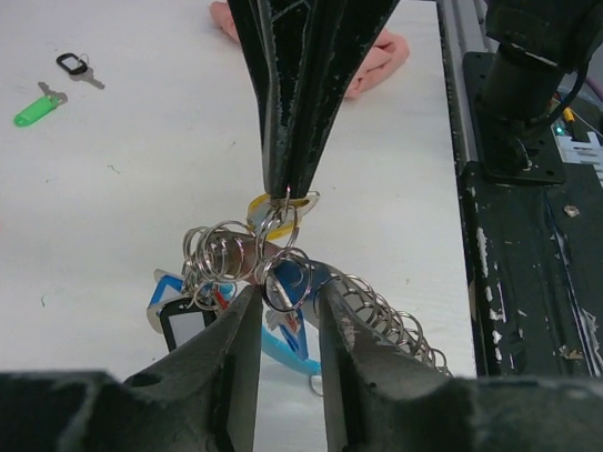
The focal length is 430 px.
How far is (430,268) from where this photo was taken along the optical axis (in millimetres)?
329

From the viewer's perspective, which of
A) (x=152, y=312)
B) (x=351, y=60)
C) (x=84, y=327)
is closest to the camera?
(x=351, y=60)

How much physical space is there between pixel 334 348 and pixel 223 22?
0.509 m

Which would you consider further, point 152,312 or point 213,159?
point 213,159

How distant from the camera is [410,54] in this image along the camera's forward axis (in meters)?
0.507

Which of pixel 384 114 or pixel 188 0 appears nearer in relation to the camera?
pixel 384 114

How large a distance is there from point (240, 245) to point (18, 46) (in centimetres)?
53.3

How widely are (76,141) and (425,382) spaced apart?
0.430 meters

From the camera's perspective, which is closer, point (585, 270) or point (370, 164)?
point (585, 270)

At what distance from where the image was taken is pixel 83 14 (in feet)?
1.841

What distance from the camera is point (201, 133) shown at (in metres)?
0.419

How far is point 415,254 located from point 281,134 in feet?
0.821

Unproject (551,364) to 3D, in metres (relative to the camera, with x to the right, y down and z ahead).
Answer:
(0.163, 0.091, 0.281)

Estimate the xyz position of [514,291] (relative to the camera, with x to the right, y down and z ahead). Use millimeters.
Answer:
(155, 48, 314)

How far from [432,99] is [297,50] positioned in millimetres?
402

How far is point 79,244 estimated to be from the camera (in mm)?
337

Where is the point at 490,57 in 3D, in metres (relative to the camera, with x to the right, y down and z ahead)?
(0.209, -0.187, 0.483)

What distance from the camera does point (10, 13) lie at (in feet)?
1.844

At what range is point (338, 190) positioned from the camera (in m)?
0.376

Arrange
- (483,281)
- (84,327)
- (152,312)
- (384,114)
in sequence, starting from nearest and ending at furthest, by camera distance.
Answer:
(152,312) < (84,327) < (483,281) < (384,114)

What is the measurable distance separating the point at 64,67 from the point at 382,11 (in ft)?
1.661

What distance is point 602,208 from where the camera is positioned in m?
0.358

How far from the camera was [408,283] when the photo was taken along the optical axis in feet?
1.049
